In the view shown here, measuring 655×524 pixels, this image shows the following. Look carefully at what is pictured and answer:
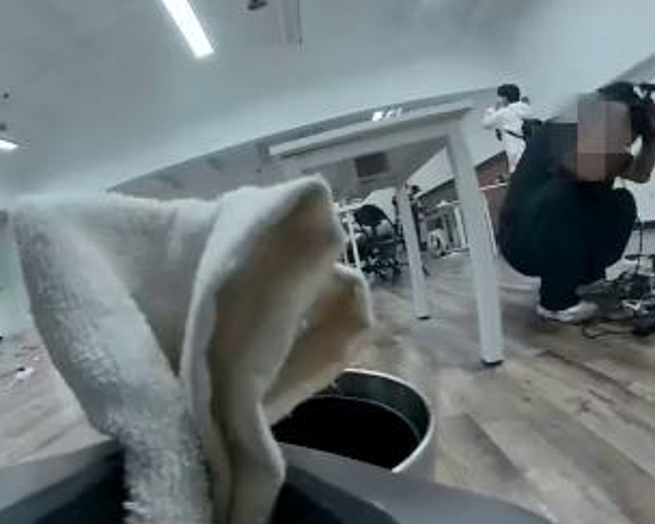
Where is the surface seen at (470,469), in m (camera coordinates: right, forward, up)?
(0.285, 0.558, -0.358)

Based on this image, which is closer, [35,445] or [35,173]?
[35,445]

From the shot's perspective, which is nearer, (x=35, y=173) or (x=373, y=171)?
(x=373, y=171)

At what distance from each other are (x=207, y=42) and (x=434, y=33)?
332.3 cm

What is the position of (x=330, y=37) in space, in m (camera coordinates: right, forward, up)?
(0.255, 4.335, 3.144)

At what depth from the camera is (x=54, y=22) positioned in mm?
2307

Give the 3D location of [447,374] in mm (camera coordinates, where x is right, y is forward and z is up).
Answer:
(376, 1015, -328)

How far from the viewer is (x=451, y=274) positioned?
3.165 metres

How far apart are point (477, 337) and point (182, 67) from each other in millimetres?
4823

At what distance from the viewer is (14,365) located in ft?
5.618

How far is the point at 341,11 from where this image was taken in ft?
12.947

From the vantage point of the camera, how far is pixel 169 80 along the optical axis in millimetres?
4114

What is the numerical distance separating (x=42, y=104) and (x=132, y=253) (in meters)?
5.783

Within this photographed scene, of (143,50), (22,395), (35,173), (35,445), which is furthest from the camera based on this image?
(35,173)

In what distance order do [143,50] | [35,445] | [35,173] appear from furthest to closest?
1. [35,173]
2. [143,50]
3. [35,445]

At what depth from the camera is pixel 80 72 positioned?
322.6 centimetres

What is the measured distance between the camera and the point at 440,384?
3.104ft

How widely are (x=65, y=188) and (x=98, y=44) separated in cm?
243.9

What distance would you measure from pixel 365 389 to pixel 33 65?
16.573ft

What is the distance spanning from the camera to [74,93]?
354.7 cm

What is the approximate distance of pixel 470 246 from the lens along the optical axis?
1009 millimetres

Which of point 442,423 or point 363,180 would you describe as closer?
point 442,423

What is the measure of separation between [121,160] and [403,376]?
4871 millimetres
